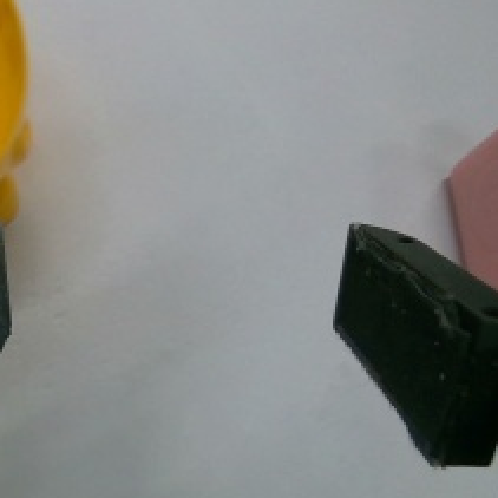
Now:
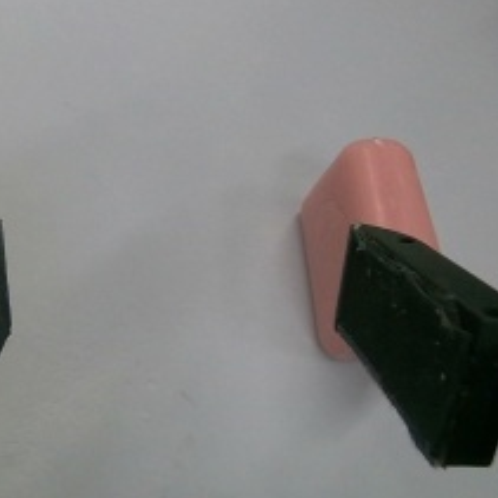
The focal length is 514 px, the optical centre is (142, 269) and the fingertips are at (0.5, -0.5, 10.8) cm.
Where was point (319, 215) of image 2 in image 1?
[481, 176]
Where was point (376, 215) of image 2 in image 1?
out of view
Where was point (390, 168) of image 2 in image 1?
out of view
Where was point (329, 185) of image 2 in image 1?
out of view
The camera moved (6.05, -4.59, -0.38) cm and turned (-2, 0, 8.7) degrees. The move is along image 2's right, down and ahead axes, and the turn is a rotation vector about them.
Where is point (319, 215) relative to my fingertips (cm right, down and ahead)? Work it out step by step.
In image 1: (481, 176)
Lens distortion: small
With the camera's turn undone = (481, 176) rotated by (2, 0, -8.7) degrees = (464, 107)
Disparity in x = 464 − 319 = 145 px
Pixels from centre = 464 − 142 = 322 px
Depth = (focal length × move right − pixels from centre × move ahead) ÷ disparity = (514 × 6.05 − 322 × (-0.38)) ÷ 145 = (3109.7 − (-122.36)) ÷ 145 = 3232.06 ÷ 145 = 22.3 cm
Right of the camera = (x − centre x) × depth ÷ focal length = (319 − 142) × 22.3 ÷ 514 = 7.7 cm
Down from the camera = (y − centre y) × depth ÷ focal length = (215 − 269) × 22.3 ÷ 514 = -2.3 cm
From the fingertips = (right, down, depth) − fingertips = (7.7, -2.3, 22.3) − (0.5, -0.5, 10.8) = (7.2, -1.8, 11.5) cm
Between the fingers? no
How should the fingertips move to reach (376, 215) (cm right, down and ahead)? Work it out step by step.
In image 1: out of view, so can't triangulate
Depth ≈ 18.5 cm
Right of the camera = (x − centre x) × depth ÷ focal length = (376 − 142) × 18.5 ÷ 514 = 8.4 cm
Down from the camera = (y − centre y) × depth ÷ focal length = (215 − 269) × 18.5 ÷ 514 = -1.9 cm
From the fingertips = (right, down, depth) − fingertips = (8.4, -1.9, 18.5) − (0.5, -0.5, 10.8) = (7.9, -1.4, 7.7) cm
Between the fingers? no
